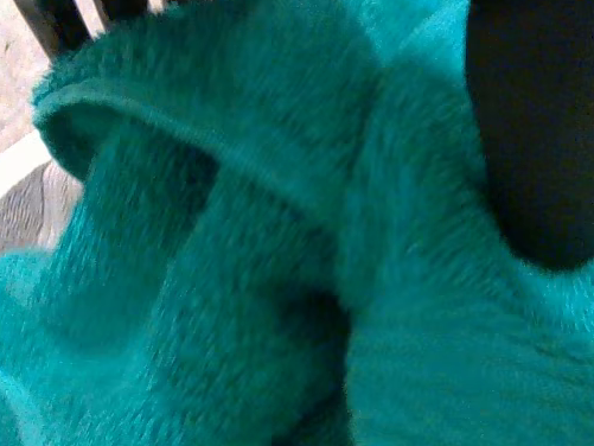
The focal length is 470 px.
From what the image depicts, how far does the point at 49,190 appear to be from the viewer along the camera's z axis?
285mm

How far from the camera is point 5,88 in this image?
22.05 inches

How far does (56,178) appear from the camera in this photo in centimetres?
28.7

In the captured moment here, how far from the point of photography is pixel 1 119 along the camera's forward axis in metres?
0.570

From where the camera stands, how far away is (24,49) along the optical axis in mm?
555
